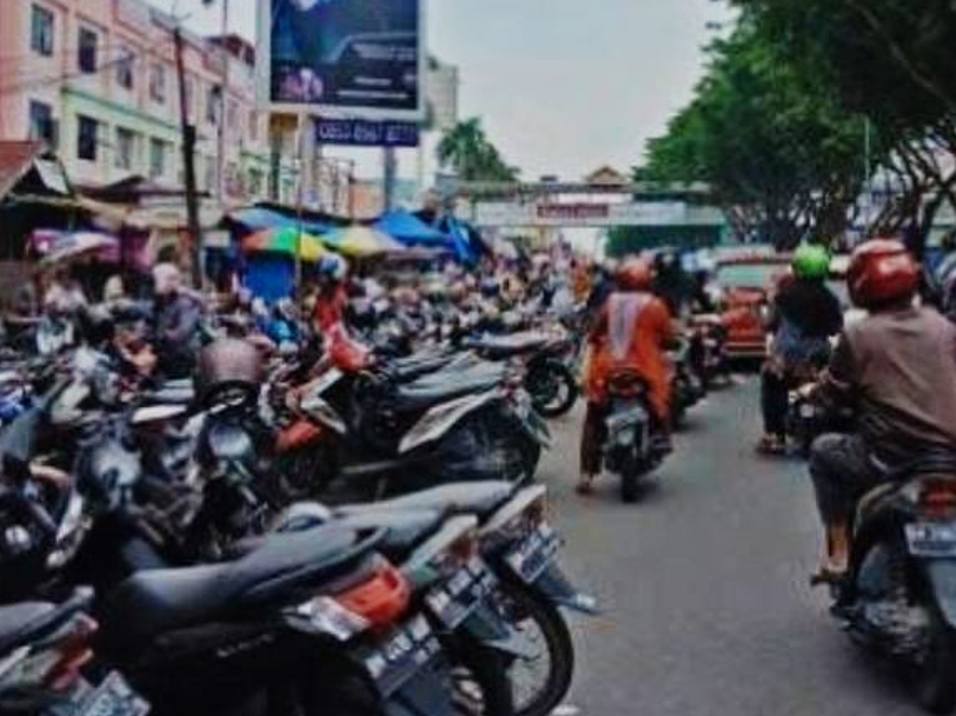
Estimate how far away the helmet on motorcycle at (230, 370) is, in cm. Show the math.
Edges: (195, 368), (265, 368)
Actual span ≈ 31.1 cm
Apparent span = 265 − 195 = 70 px
Focal length ≈ 1580 px
Distance from the camera = focal length × actual span ÷ apparent span = 1580 × 31.1 ÷ 70 = 702.0 cm
